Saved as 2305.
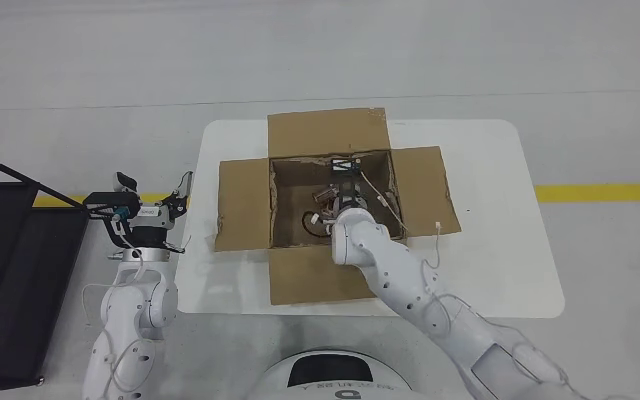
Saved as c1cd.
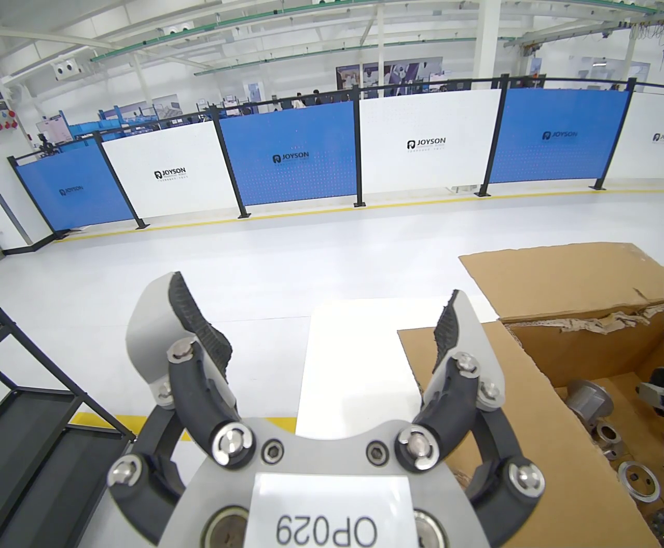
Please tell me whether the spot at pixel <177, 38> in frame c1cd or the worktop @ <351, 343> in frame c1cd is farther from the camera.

The spot at pixel <177, 38> in frame c1cd.

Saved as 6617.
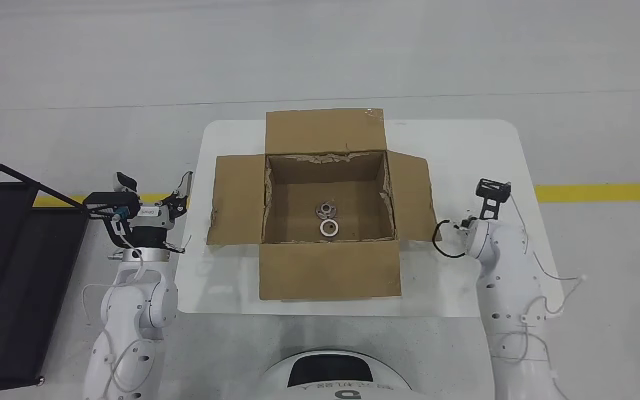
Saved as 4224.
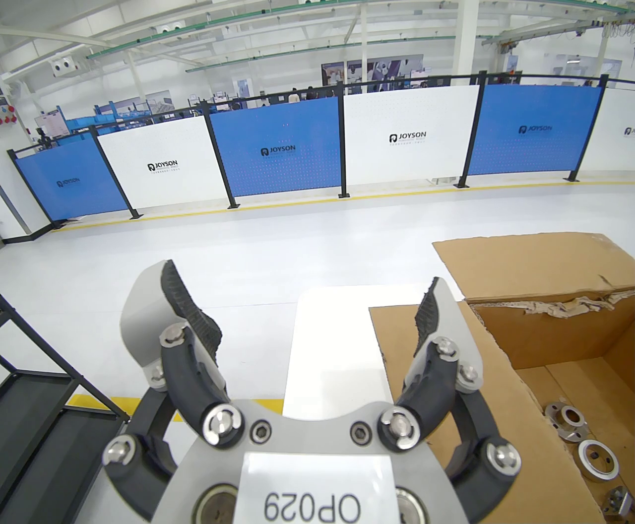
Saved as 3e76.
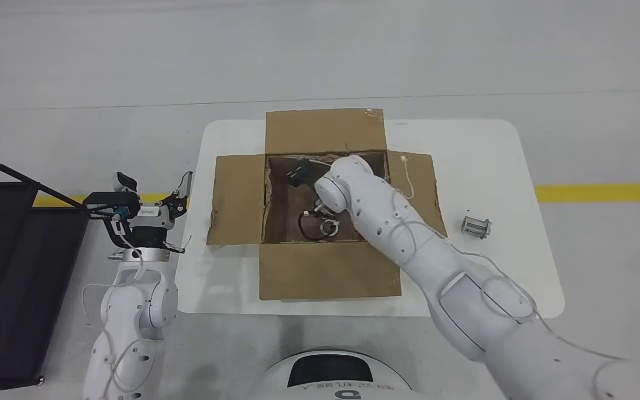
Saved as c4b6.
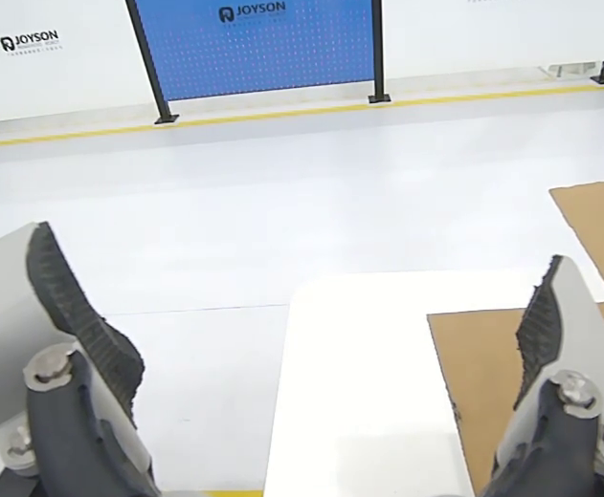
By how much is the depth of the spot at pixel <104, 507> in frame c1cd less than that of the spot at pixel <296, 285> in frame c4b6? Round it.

0.8 m.

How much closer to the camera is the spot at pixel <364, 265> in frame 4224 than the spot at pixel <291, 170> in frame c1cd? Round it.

1.0 m.

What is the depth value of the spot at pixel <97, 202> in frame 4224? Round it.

3.1 m.

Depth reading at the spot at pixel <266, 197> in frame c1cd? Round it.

2.9 m.

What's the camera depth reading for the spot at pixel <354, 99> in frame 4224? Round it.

2.4 m.

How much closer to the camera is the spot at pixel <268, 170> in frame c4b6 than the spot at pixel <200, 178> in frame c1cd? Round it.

0.5 m.

